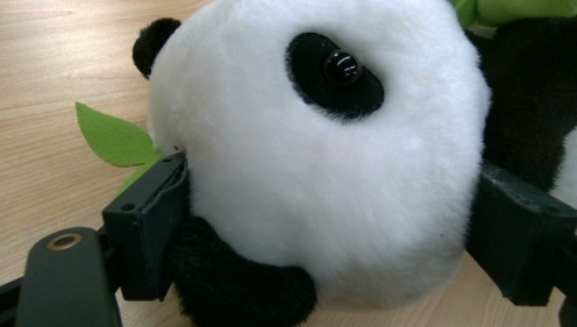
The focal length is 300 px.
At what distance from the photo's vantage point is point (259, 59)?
7.9 centimetres

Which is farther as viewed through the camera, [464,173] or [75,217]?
[75,217]

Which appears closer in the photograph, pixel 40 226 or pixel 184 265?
pixel 184 265

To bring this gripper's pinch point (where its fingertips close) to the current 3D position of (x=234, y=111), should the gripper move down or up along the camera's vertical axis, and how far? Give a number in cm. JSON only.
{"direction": "up", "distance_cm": 2.1}

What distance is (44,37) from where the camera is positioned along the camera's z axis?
170mm

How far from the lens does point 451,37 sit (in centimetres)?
7.5

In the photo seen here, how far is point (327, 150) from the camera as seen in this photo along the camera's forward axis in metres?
0.075

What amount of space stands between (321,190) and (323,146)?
0.036 feet

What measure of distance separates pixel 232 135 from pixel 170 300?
0.078 meters

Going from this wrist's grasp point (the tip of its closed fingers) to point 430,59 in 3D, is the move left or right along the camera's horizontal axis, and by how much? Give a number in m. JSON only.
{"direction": "right", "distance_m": 0.026}

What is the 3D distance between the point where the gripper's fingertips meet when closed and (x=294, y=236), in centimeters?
4.0

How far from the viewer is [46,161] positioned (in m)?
0.131

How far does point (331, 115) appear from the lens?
0.077 m

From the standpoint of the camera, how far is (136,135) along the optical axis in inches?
5.24

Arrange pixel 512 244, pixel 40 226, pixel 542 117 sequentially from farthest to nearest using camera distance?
1. pixel 40 226
2. pixel 542 117
3. pixel 512 244

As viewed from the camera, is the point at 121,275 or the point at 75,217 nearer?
the point at 121,275

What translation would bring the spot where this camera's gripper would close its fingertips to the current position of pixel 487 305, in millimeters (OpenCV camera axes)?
(99, 70, 47)

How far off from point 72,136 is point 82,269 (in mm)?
114

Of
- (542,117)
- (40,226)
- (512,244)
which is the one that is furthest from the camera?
(40,226)

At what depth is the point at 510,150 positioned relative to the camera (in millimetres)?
91

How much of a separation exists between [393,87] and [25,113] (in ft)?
0.545

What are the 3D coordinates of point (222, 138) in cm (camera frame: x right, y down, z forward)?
(-1.8, -0.7, 8.0)

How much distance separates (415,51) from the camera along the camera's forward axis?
7.4 centimetres

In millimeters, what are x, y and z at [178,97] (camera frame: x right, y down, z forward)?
(-34, -21, 92)

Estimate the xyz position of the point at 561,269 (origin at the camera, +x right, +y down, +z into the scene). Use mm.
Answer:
(56, 22, 61)
